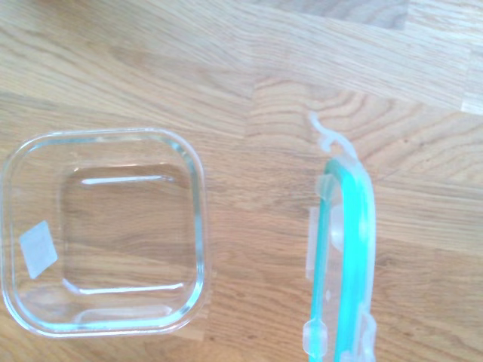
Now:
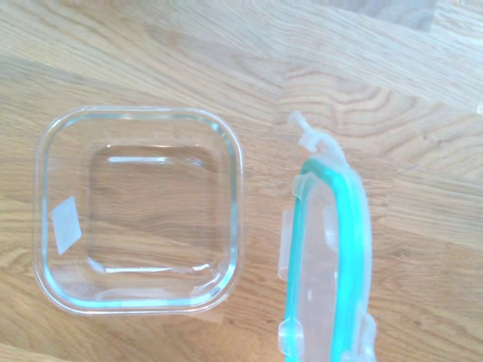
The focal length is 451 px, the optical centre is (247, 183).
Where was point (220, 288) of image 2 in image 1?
[189, 306]
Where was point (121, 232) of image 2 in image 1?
[97, 255]
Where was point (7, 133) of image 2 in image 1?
out of view
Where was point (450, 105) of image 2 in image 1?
[430, 105]
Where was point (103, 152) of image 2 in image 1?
[74, 175]
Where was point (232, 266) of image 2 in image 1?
[199, 283]
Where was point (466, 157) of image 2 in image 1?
[451, 158]
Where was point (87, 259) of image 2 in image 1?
[64, 282]
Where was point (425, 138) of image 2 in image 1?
[406, 141]
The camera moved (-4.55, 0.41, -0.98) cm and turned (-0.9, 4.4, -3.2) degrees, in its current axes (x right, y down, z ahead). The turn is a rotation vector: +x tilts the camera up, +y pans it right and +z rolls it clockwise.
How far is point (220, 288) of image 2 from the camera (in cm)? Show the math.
Match in image 1: (189, 306)
Lens distortion: small
Without the rotation = (189, 306) rotated by (0.9, -4.4, 3.2) degrees = (147, 296)
Shift in x = 147 - 220 = -73 px
Pixels from centre = 147 - 247 = -100 px
Depth = (focal length × move right - pixels from centre × move ahead) / shift = (451 × (-4.55) - (-100) × (-0.98)) / (-73) = (-2052.05 - 98) / (-73) = -2150.05 / (-73) = 29.5 cm
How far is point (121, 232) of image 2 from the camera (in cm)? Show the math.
Match in image 1: (97, 255)
Lens distortion: small
Without the rotation = (97, 255) rotated by (0.9, -4.4, 3.2) degrees = (54, 240)
Shift in x = 54 - 121 = -67 px
Pixels from centre = 54 - 247 = -193 px
Depth = (focal length × move right - pixels from centre × move ahead) / shift = (451 × (-4.55) - (-193) × (-0.98)) / (-67) = (-2052.05 - 189.14) / (-67) = -2241.19 / (-67) = 33.5 cm
